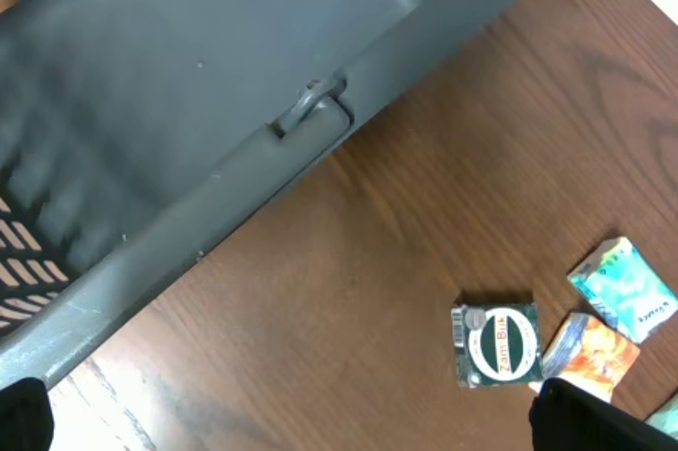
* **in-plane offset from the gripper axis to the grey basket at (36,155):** left by 7.4in / down by 1.5in
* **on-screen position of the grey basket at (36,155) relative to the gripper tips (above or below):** above
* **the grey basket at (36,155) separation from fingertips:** 13.6in
